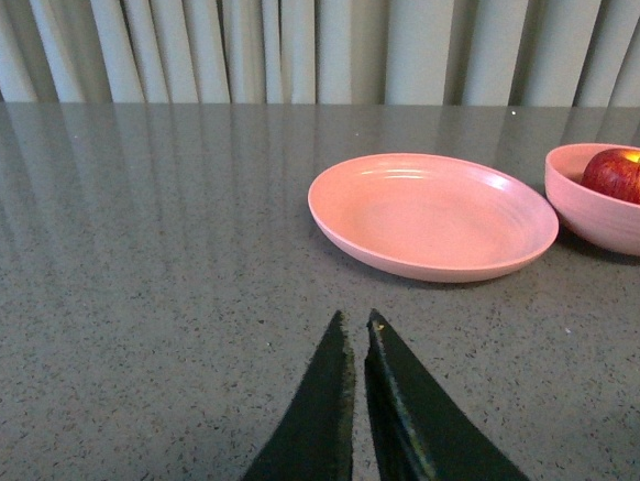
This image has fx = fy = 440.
- lateral gap from the jaws to the apple: 22.8 cm to the right
- the apple approach-axis distance ahead of gripper: 22.5 cm
- L/R of the bowl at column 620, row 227 w.r.t. gripper: Right
